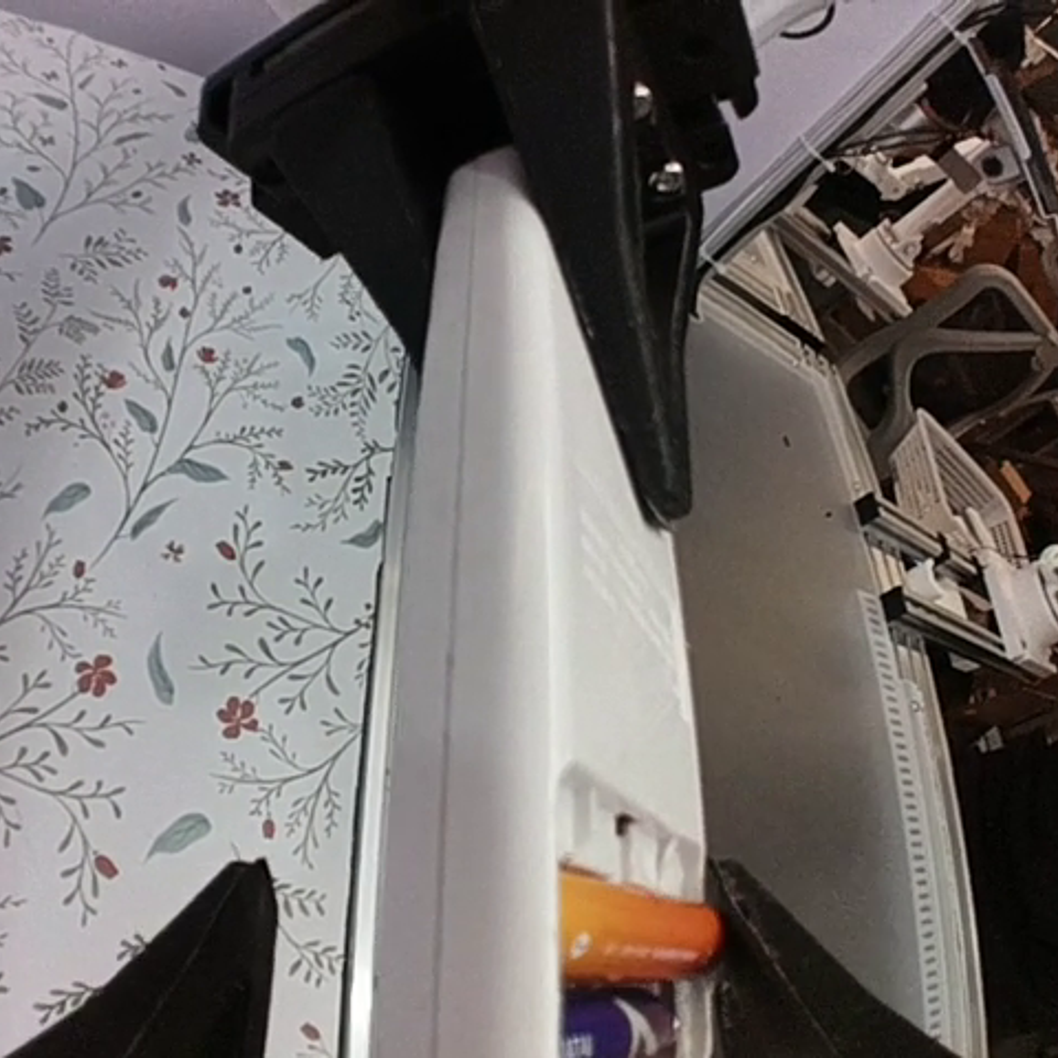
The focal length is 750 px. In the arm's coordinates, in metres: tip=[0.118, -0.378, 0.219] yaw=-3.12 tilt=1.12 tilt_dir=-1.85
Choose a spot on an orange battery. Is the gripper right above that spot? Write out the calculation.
Orange battery: at (638, 926)
Where the gripper would land: (483, 906)
Gap right in the picture: about -0.006 m, after correcting for the viewing angle (in raw pixels, the point is right of the landing spot)
Gap up in the picture: about -0.005 m
Picture right, in the arm's axes = (cos(yaw), sin(yaw)) = (cos(-3.12), sin(-3.12)) = (-1.000, -0.022)
Picture up, in the arm's axes = (-sin(yaw), cos(yaw)) = (0.022, -1.000)
Move = gap right * picture right + gap up * picture up = -0.006 * (-1.000, -0.022) + (-0.005) * (0.022, -1.000) = (0.006, 0.005) m
Target = tip + move = (0.118, -0.378) + (0.006, 0.005) = (0.124, -0.373) m
Distance to move = sqrt(0.006^2 + 0.005^2) = 0.008 m
Lined up (within 0.02 m)? 0.008 < 0.02, so yes
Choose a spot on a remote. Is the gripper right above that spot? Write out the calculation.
Remote: at (532, 662)
Where the gripper would land: (483, 906)
Gap right in the picture: about -0.024 m, after correcting for the viewing angle (in raw pixels, the point is right of the landing spot)
Gap up in the picture: about 0.015 m
Picture right, in the arm's axes = (cos(yaw), sin(yaw)) = (cos(-3.12), sin(-3.12)) = (-1.000, -0.022)
Picture up, in the arm's axes = (-sin(yaw), cos(yaw)) = (0.022, -1.000)
Move = gap right * picture right + gap up * picture up = -0.024 * (-1.000, -0.022) + 0.015 * (0.022, -1.000) = (0.024, -0.014) m
Target = tip + move = (0.118, -0.378) + (0.024, -0.014) = (0.142, -0.392) m
Distance to move = sqrt(0.024^2 + (-0.014)^2) = 0.028 m
Lined up (within 0.02 m)? 0.028 >= 0.02, so no
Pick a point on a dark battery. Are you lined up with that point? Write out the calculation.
Dark battery: at (616, 1026)
Where the gripper would land: (483, 906)
Gap right in the picture: about -0.005 m, after correcting for the viewing angle (in raw pixels, the point is right of the landing spot)
Gap up in the picture: about -0.015 m
Picture right, in the arm's axes = (cos(yaw), sin(yaw)) = (cos(-3.12), sin(-3.12)) = (-1.000, -0.022)
Picture up, in the arm's axes = (-sin(yaw), cos(yaw)) = (0.022, -1.000)
Move = gap right * picture right + gap up * picture up = -0.005 * (-1.000, -0.022) + (-0.015) * (0.022, -1.000) = (0.005, 0.015) m
Target = tip + move = (0.118, -0.378) + (0.005, 0.015) = (0.123, -0.363) m
Distance to move = sqrt(0.005^2 + 0.015^2) = 0.016 m
Lined up (within 0.02 m)? 0.016 < 0.02, so yes
